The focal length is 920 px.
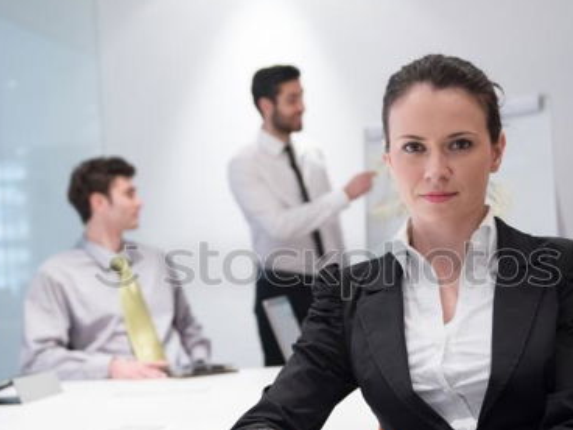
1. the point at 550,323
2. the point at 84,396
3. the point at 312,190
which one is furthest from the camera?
the point at 312,190

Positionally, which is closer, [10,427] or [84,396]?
[10,427]

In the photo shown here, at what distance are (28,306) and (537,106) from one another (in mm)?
2516

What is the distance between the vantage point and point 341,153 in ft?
16.0

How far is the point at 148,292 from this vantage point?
11.5 ft

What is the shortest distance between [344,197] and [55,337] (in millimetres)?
1526

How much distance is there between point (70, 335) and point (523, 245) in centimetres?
229

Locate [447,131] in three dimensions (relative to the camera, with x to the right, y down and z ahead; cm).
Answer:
(25, -13, 143)

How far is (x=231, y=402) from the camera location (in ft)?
7.56

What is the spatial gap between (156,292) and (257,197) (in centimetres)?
99

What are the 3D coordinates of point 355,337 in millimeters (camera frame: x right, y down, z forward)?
(112, 198, 1478)

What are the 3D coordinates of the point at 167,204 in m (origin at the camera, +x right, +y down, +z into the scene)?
(-0.65, -0.05, 5.07)

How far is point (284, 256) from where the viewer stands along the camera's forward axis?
14.2 ft

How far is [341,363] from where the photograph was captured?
151 centimetres

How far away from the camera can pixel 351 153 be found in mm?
4869

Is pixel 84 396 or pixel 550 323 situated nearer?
pixel 550 323

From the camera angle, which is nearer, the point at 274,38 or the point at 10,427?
the point at 10,427

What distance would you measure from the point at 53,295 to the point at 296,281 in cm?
123

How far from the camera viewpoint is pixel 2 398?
2.61m

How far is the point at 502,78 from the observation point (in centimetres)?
471

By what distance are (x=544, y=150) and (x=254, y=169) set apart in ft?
4.40

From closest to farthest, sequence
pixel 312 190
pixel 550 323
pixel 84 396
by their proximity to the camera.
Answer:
pixel 550 323, pixel 84 396, pixel 312 190

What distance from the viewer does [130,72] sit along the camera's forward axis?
5.15m
